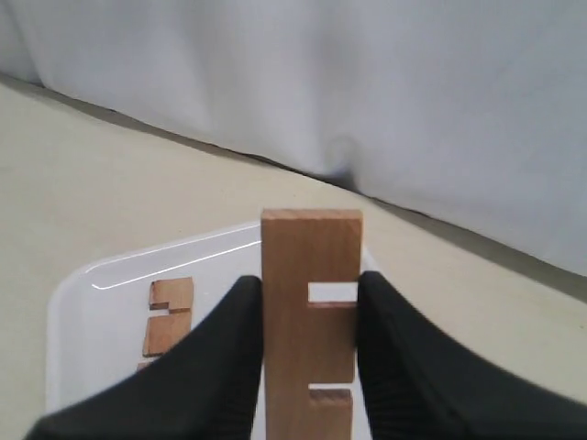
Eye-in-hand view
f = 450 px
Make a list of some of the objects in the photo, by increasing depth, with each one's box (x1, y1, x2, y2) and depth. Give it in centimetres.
white plastic tray: [46, 223, 370, 440]; 27.3 cm
white curtain: [0, 0, 587, 275]; 27.5 cm

